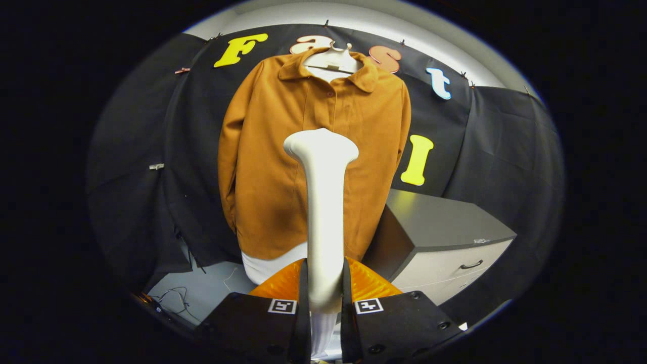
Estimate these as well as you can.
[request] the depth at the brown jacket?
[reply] 33.7 cm
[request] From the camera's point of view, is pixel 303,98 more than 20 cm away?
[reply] yes
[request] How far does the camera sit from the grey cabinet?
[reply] 24.4 cm
